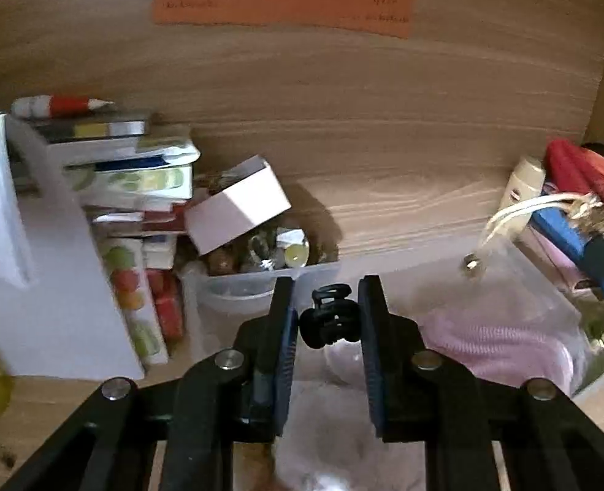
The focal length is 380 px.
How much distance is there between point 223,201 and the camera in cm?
24.8

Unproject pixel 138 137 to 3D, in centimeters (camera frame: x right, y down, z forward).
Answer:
(-10.5, -6.5, 21.7)

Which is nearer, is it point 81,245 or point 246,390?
point 246,390

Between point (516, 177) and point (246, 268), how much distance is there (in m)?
0.31

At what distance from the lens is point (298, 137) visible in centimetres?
30.9

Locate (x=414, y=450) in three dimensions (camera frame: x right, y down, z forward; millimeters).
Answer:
(52, 104, 161)

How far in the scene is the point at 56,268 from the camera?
17.4cm

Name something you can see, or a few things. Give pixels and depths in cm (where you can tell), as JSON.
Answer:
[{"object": "pouch", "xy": [593, 217], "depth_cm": 13.2}, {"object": "clear plastic bin", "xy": [269, 287]}, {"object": "pink coiled cord", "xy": [490, 342]}]

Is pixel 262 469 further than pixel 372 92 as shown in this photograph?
No

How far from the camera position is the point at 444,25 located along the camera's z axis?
0.27m

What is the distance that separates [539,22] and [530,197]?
19.5 centimetres

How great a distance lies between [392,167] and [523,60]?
0.19 meters

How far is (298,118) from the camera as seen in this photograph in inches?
11.74

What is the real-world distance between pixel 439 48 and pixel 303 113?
0.453ft

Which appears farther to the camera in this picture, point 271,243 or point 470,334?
point 271,243

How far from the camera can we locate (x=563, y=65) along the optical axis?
0.32 m

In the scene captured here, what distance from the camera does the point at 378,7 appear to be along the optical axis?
0.823 ft

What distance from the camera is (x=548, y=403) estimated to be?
0.204 feet
